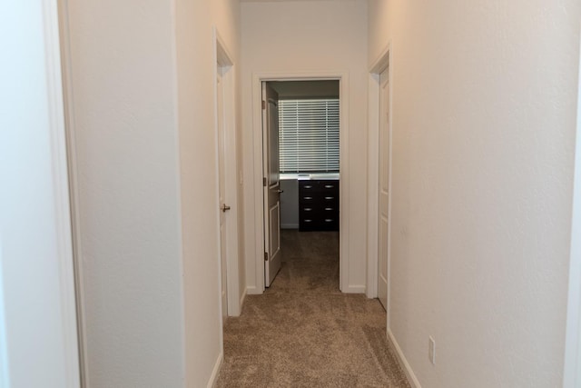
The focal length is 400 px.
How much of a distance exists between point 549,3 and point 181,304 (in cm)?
163

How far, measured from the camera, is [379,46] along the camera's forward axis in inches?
124

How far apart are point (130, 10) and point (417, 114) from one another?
4.81 ft

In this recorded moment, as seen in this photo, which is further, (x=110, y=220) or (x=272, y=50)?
(x=272, y=50)

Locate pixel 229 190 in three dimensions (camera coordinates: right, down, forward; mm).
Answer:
(-491, -29, 3242)

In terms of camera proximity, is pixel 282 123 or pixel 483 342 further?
pixel 282 123

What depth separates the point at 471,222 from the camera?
151 cm

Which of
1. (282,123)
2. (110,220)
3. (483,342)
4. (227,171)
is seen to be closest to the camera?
(483,342)

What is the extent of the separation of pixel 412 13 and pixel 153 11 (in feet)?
4.59

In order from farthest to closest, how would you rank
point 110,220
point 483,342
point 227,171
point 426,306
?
1. point 227,171
2. point 426,306
3. point 110,220
4. point 483,342

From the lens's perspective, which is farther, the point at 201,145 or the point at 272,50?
the point at 272,50

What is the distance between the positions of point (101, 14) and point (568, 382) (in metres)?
1.93

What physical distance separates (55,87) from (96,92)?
113cm

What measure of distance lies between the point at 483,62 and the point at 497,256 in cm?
66

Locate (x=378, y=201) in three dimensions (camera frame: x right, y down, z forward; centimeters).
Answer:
(78, 6, 362)

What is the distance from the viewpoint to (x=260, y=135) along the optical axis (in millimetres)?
3777

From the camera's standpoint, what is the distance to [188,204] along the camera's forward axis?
183 centimetres

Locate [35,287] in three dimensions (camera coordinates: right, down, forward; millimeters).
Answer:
(-362, 133, 576)

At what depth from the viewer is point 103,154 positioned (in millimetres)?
1652

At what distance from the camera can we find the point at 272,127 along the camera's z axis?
421cm

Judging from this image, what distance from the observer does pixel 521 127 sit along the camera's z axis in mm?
1169

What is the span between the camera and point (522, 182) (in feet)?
3.83

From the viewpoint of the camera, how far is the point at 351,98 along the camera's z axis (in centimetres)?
367
